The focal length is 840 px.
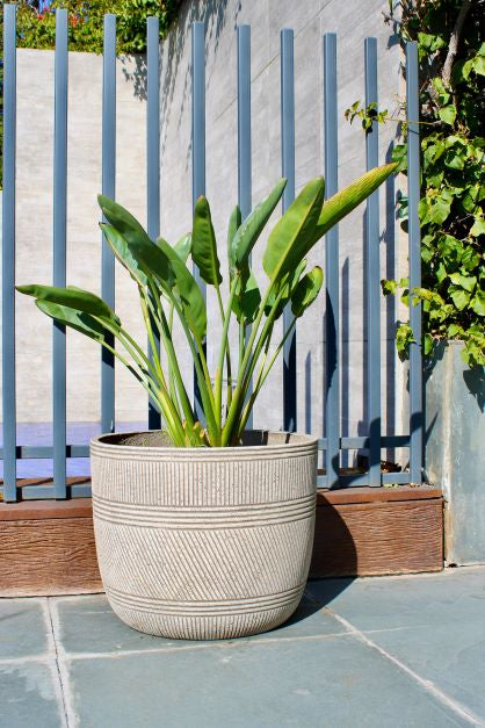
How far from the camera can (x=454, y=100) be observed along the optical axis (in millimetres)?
3002

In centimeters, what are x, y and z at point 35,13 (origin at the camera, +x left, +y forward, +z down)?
(286, 1160, -484)

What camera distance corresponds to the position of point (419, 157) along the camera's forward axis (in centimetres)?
303

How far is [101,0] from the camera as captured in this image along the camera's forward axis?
29.1ft

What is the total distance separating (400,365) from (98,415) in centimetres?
541

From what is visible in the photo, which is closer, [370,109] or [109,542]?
[109,542]

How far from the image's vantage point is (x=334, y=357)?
2900 mm

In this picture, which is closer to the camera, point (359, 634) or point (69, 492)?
point (359, 634)

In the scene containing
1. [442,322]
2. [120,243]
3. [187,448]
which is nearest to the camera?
[187,448]

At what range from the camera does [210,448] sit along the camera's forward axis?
2146 mm

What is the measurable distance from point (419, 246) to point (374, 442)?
2.34 ft

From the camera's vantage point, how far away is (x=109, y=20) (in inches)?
111

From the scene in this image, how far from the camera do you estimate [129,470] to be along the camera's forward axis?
7.11 ft

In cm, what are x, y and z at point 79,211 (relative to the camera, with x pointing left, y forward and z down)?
(160, 827, -150)

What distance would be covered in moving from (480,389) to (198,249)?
1.21m

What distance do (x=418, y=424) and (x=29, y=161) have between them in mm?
6250

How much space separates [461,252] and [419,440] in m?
0.68

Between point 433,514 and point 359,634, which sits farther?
point 433,514

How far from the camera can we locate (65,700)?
6.04ft

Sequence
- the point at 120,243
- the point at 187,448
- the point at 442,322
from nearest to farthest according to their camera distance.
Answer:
1. the point at 187,448
2. the point at 120,243
3. the point at 442,322

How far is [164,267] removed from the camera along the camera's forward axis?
7.18ft

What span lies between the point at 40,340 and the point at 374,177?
623cm

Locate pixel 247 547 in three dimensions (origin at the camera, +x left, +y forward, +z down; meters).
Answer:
(-0.01, 2.14, 0.47)
